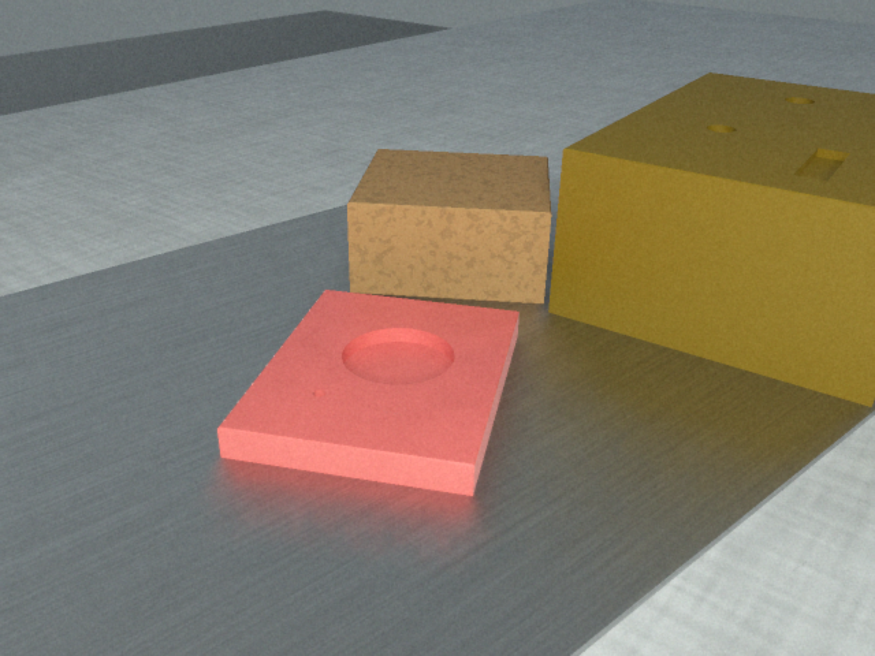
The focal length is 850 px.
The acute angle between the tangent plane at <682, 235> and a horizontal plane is 90 deg.
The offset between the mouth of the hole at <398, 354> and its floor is 6 mm.
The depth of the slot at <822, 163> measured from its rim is 4 mm.
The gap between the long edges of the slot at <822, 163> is 12 mm.
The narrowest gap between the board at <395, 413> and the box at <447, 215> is 22 mm.
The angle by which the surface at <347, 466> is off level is 90 deg.
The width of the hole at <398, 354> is 43 mm.
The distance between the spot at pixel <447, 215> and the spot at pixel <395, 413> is 117 mm.
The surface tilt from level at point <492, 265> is 90 deg.
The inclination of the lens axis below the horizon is 28 deg.
